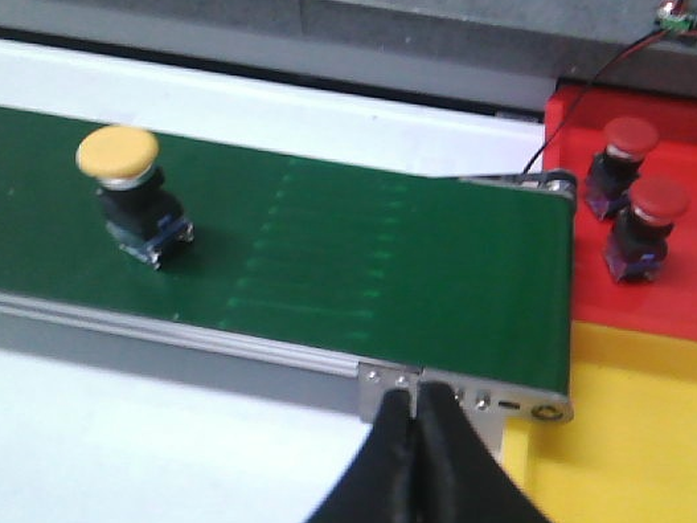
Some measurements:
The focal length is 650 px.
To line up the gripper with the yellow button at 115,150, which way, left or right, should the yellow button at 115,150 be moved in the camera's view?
right
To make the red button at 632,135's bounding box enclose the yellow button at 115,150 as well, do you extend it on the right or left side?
left
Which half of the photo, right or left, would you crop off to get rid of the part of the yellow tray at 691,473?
right
